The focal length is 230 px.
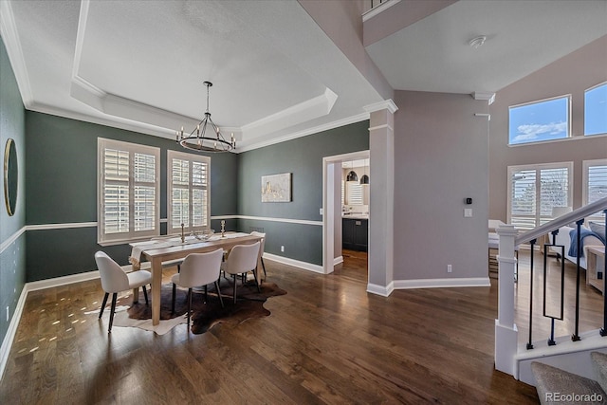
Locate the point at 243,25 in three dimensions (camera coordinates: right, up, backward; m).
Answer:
(-0.54, 1.58, -2.05)

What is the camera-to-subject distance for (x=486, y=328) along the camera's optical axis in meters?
2.41

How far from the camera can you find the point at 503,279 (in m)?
1.82

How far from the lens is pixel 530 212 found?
6137 mm

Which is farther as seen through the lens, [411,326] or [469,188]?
[469,188]

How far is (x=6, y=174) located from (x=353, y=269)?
4.71 meters

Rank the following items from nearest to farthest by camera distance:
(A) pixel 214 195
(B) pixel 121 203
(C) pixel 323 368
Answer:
1. (C) pixel 323 368
2. (B) pixel 121 203
3. (A) pixel 214 195

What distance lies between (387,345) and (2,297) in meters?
3.43

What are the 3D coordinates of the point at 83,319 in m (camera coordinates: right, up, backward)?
(-2.50, -1.33, -2.63)

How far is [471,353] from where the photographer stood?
2.04m

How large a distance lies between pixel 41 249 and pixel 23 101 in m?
2.16

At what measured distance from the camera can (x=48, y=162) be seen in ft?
11.7

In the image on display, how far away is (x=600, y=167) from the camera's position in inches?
211

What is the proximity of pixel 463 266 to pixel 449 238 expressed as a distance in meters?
0.49

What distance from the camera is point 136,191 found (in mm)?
4434

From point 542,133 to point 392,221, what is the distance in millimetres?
5864

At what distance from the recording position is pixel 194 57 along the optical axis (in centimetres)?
271

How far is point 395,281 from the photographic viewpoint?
3574mm

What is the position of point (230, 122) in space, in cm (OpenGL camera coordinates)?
(-161, 177, -513)

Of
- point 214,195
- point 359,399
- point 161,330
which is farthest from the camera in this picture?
point 214,195

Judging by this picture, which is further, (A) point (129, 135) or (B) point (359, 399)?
(A) point (129, 135)

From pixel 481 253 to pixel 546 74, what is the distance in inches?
234

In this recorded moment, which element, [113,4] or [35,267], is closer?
[113,4]
